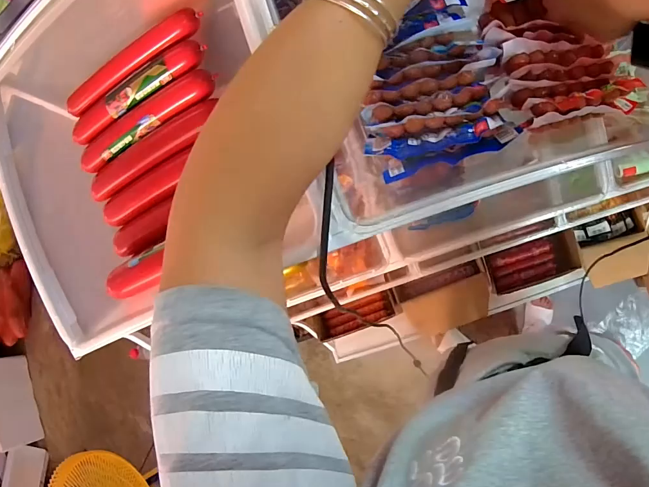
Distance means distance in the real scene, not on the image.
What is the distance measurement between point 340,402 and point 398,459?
1275 millimetres

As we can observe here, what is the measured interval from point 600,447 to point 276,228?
22.3 cm

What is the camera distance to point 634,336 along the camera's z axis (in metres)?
1.053

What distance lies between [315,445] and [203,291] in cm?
9.7

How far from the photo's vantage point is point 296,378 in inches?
7.32

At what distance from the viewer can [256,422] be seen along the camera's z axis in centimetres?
16.4

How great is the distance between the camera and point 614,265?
0.754m

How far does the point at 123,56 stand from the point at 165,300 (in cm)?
32.2

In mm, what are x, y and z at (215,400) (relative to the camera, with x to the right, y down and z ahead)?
(-49, 64, 155)

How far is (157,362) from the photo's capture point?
173 millimetres

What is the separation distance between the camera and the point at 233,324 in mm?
173

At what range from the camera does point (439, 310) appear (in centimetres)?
89.1

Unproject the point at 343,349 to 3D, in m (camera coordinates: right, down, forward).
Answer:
(0.046, 0.277, 1.018)

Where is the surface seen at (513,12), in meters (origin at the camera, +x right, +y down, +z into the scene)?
(0.160, -0.225, 0.297)

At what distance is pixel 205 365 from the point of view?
16.3 centimetres

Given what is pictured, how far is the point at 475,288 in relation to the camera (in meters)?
0.854
